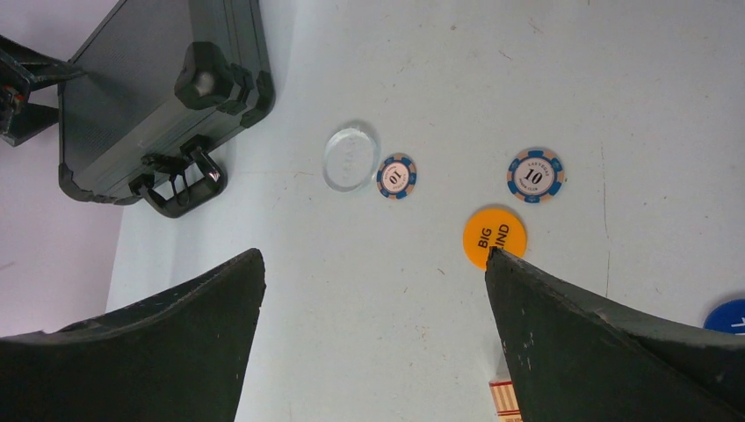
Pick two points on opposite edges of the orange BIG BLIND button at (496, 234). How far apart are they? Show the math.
True size ≈ 4.9 cm
Endpoints: (463, 246), (523, 226)
Apparent size = √((523 - 463)² + (246 - 226)²) = 63 px
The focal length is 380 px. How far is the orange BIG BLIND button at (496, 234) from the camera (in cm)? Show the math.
Distance from the camera = focal length × true size / apparent size = 380 × 4.9 / 63 = 29.6 cm
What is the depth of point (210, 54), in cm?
37.1
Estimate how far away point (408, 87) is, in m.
0.350
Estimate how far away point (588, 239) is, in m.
0.262
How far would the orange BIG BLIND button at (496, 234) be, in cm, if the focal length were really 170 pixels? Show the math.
Distance from the camera = focal length × true size / apparent size = 170 × 4.9 / 63 = 13.2 cm
